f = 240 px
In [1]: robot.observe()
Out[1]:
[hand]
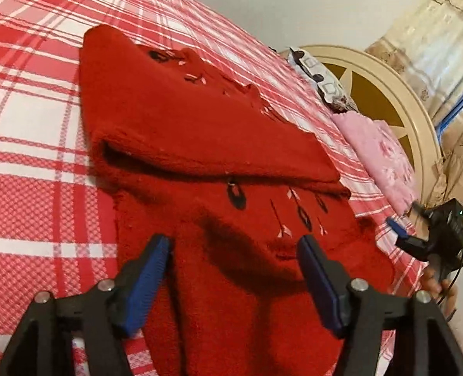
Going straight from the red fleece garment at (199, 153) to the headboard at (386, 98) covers 157.3 centimetres.
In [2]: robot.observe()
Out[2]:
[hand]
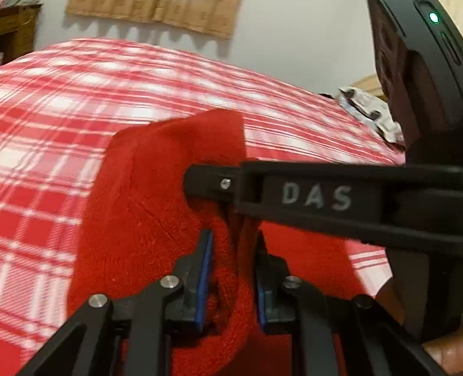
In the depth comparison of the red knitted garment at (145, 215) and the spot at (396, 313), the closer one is the spot at (396, 313).
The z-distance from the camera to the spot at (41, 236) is 16.0 centimetres.
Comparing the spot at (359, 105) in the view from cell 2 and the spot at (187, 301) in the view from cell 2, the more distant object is the spot at (359, 105) in the view from cell 2.
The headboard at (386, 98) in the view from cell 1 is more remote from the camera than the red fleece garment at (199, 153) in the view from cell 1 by 105.8 centimetres.
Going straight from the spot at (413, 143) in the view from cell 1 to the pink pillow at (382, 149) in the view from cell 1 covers 43.6 centimetres.
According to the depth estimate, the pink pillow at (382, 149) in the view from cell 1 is 92.3 centimetres from the camera.
